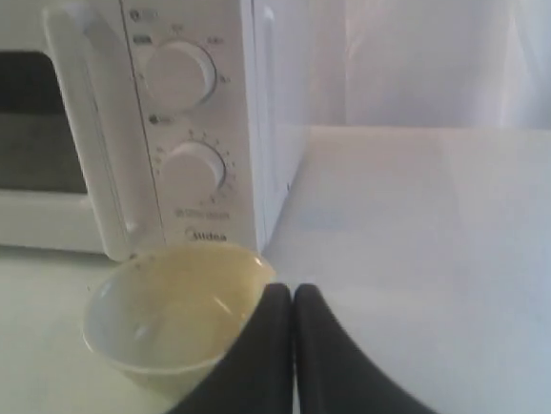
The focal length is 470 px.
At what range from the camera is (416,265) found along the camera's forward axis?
436 mm

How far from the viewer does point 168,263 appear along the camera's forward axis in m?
0.369

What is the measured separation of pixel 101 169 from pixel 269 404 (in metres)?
0.326

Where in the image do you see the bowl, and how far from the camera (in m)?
[166, 315], 0.372 m

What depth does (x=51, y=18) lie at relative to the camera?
30.7 cm

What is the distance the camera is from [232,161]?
1.147 feet

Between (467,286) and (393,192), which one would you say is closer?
(467,286)

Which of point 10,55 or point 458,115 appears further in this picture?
point 458,115

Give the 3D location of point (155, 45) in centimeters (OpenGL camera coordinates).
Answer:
(-7.9, 10.8, -31.3)

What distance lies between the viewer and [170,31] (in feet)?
1.006

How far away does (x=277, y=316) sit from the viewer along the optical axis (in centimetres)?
9.7

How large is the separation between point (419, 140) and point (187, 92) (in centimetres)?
48.9

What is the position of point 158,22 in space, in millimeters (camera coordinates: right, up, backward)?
(-76, 120, -305)

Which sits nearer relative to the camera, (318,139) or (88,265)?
(88,265)

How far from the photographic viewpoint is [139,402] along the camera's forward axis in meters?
0.313

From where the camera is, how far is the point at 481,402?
30.5 cm

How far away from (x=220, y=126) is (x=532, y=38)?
22.14 inches

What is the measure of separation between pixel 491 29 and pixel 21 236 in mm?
661
